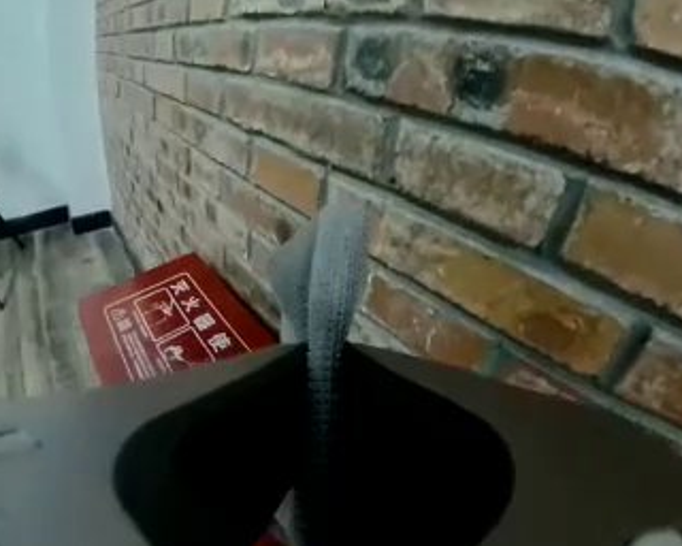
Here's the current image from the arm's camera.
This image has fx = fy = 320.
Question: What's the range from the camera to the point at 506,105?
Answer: ~5.8 inches

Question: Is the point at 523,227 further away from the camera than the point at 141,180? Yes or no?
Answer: no

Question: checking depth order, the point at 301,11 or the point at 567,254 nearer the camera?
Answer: the point at 567,254

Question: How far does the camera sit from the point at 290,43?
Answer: ~9.0 inches

